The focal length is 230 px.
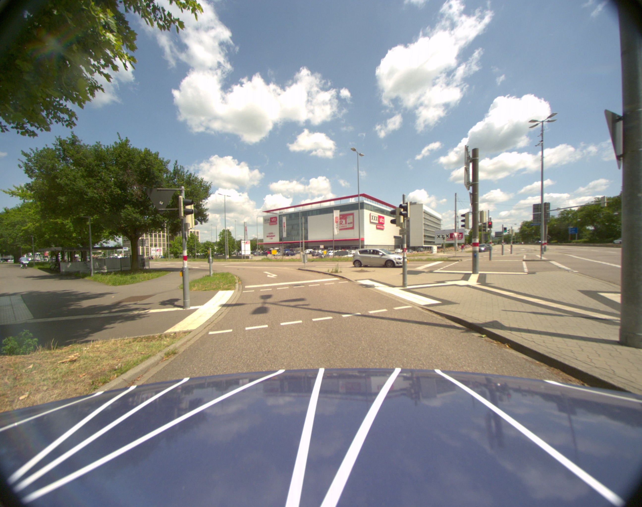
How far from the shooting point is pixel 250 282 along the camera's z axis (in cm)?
1330

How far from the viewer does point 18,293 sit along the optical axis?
11333mm

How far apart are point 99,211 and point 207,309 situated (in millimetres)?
21600

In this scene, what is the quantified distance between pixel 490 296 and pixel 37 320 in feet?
44.5

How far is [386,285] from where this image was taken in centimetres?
1023

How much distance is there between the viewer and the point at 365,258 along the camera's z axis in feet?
55.7

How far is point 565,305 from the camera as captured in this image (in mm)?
5843

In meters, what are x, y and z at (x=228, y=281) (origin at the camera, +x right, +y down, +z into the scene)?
(-5.25, 1.44, 12.62)

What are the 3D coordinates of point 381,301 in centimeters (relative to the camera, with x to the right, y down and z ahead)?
(190, 145, 723)

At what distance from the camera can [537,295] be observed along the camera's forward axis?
22.8ft

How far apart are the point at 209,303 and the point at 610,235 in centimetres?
12680

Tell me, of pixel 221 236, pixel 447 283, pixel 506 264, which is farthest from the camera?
pixel 221 236

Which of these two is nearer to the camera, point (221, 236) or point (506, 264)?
point (506, 264)

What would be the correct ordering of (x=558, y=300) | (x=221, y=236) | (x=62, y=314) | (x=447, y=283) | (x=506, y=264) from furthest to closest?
(x=221, y=236), (x=506, y=264), (x=447, y=283), (x=62, y=314), (x=558, y=300)

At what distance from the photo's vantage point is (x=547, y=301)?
20.6 ft

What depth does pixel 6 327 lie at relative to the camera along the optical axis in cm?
599

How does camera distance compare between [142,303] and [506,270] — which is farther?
[506,270]

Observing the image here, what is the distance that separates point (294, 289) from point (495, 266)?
46.8 ft

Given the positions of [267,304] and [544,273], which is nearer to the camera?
[267,304]

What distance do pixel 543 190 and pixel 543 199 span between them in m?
0.94

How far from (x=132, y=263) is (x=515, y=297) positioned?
30870 millimetres

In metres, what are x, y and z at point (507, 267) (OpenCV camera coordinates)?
(12.04, 0.74, 14.65)

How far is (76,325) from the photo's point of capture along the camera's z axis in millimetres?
5880
